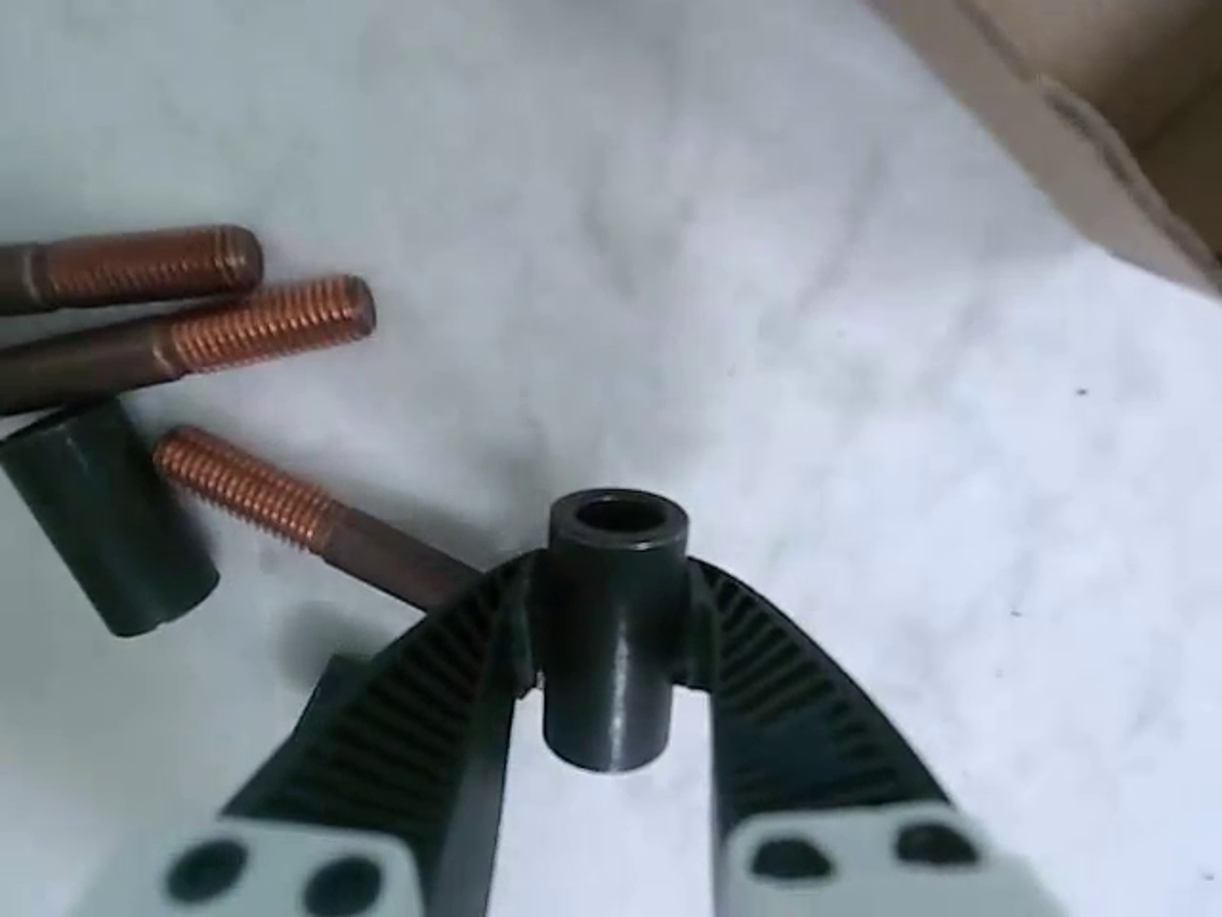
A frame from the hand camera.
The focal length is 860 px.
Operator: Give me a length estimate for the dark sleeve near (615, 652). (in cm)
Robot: 4.1
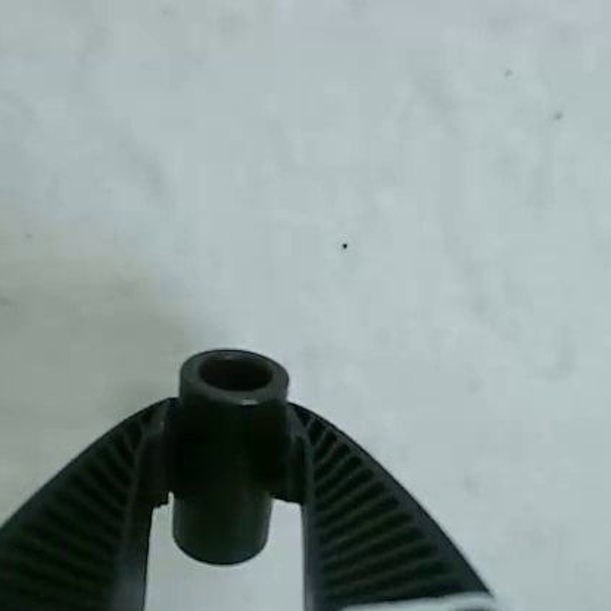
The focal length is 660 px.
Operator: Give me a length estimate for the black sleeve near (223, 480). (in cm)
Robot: 4.2
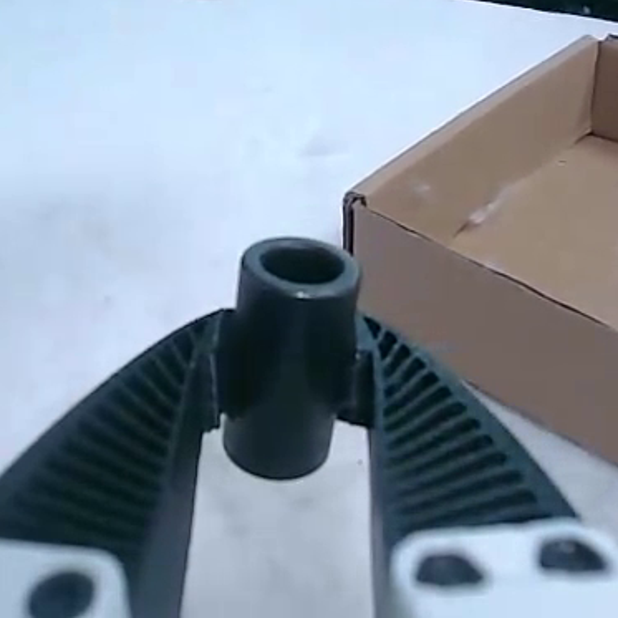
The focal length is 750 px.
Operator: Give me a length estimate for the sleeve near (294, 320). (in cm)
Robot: 4.1
